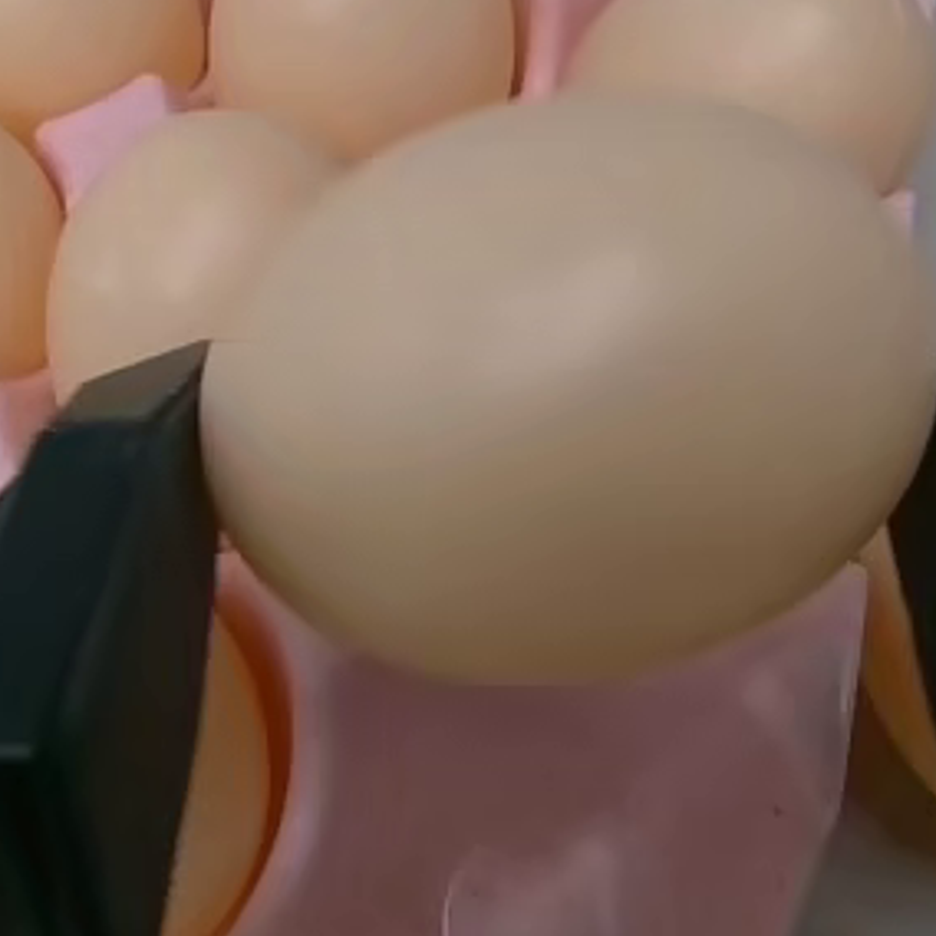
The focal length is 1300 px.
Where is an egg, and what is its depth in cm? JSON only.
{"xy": [578, 387], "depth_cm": 7.5}
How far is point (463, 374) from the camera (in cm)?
7.6
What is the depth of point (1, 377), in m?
0.137
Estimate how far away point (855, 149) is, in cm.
13.5
